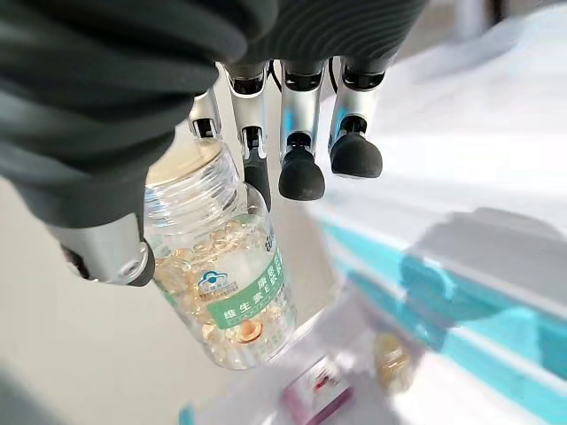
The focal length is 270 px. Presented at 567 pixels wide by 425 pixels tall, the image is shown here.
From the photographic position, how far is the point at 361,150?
0.11 meters

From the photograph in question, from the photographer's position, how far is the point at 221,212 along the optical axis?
0.345ft

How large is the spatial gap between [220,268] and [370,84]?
90 millimetres

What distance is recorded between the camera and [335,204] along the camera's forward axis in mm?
454

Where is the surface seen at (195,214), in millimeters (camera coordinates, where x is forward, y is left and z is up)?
(102, 32, 0)

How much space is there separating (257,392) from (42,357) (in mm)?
493

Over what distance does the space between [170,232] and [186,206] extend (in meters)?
0.01

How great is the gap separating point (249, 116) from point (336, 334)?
0.49m

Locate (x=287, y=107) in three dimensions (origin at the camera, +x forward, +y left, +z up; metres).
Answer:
(0.118, -0.004, 0.047)

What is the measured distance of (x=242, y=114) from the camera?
0.382 ft

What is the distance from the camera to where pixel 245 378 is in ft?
1.55

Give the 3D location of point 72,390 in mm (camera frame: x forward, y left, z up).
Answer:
(647, 493, -420)

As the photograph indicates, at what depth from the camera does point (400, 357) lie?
0.43 meters

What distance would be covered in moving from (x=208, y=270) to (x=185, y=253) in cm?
1.1

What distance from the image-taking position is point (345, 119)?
11.7cm

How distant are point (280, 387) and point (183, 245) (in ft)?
1.60

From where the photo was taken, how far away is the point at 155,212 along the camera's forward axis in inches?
3.97

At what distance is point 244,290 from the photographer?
11.0 centimetres
